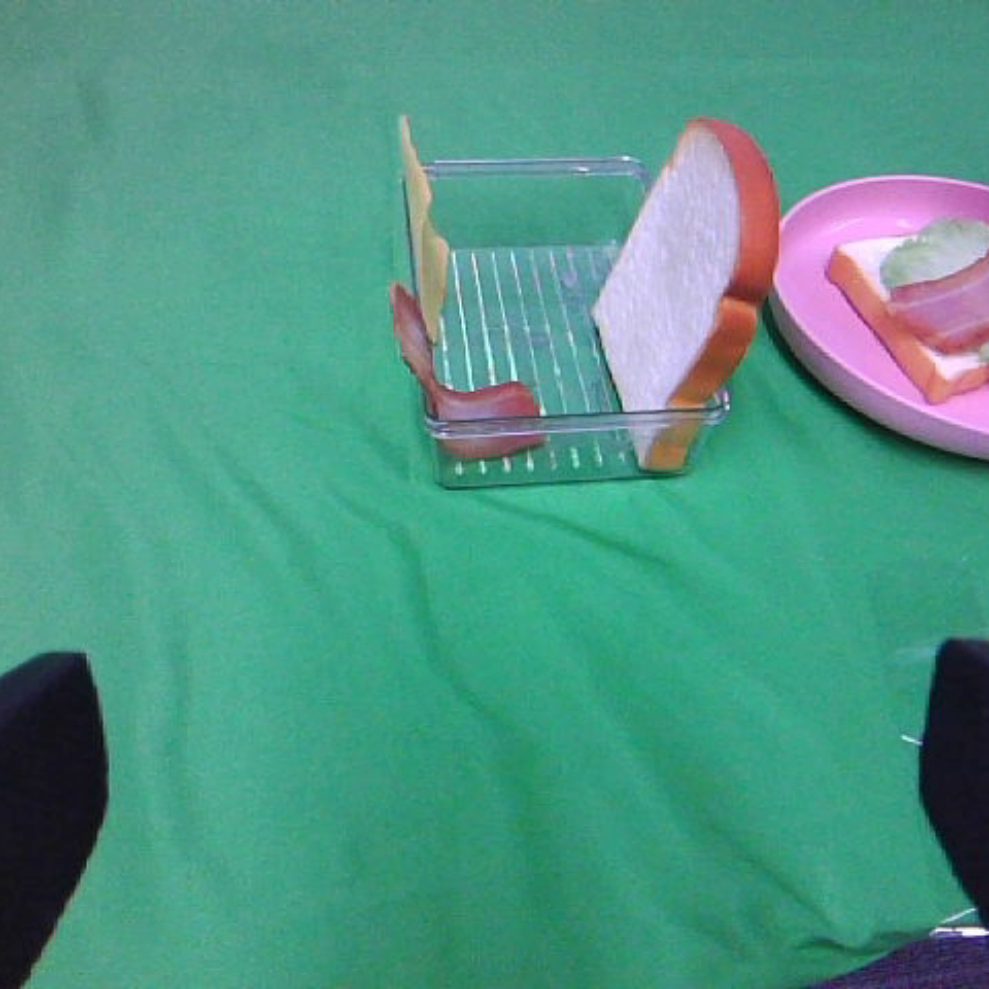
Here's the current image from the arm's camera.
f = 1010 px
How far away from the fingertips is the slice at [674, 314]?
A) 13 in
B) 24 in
A
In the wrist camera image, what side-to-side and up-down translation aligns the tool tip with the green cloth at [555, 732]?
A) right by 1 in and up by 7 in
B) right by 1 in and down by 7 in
B
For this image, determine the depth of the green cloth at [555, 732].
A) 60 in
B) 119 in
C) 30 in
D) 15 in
D
